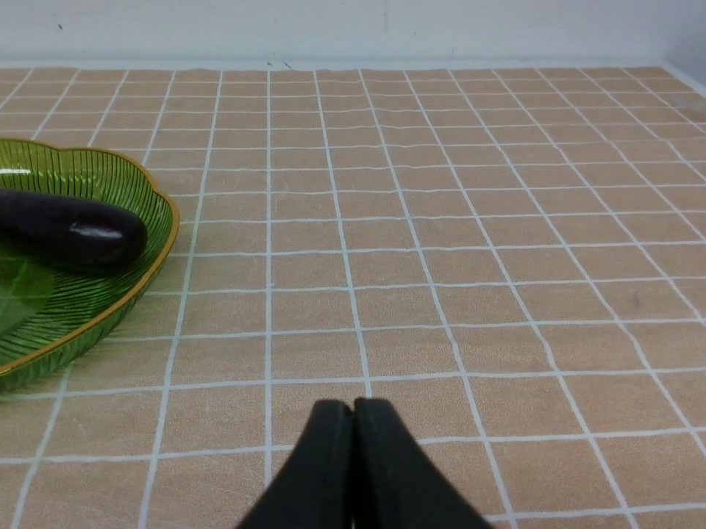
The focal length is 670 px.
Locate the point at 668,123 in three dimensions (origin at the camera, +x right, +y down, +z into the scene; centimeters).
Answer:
(28.6, -12.8, 62.3)

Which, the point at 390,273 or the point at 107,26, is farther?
the point at 107,26

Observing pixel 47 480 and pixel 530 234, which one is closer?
pixel 47 480

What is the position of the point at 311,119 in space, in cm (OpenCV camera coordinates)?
(-3.7, -13.1, 60.1)

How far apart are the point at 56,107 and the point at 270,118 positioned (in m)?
0.19

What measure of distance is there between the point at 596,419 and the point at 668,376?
55 millimetres

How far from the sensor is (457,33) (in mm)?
728

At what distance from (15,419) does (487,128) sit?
1.475 ft

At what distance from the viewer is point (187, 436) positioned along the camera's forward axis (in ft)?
0.95

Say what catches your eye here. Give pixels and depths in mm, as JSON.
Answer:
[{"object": "eggplant", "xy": [51, 220], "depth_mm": 358}, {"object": "green plate", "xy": [154, 220], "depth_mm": 381}]

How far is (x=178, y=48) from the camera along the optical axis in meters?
0.71

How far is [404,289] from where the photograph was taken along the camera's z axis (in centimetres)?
38.9

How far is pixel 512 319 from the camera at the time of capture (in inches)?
14.57

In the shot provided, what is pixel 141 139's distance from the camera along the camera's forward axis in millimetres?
549

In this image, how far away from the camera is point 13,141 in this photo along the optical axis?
0.43m

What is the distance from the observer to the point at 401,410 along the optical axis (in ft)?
1.01

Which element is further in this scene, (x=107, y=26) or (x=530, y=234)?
(x=107, y=26)
